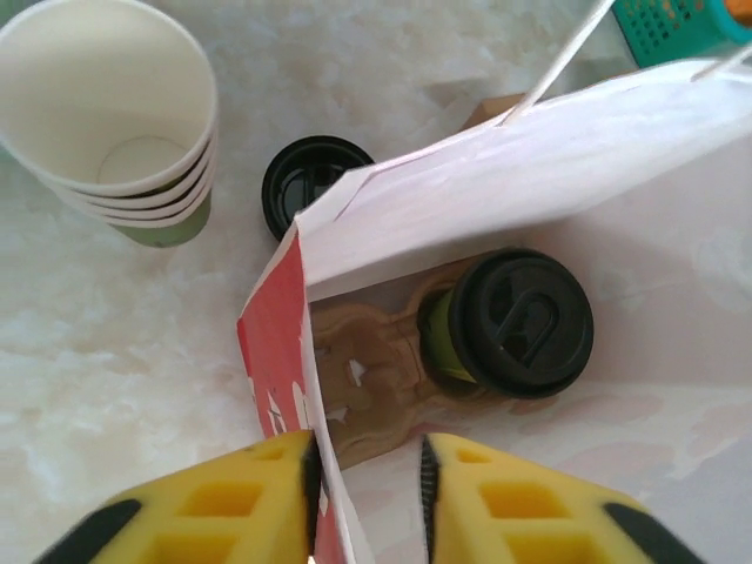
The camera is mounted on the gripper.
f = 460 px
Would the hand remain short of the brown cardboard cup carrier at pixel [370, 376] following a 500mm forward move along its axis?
no

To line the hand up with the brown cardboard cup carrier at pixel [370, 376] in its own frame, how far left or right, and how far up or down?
left by 1mm and down by 130mm

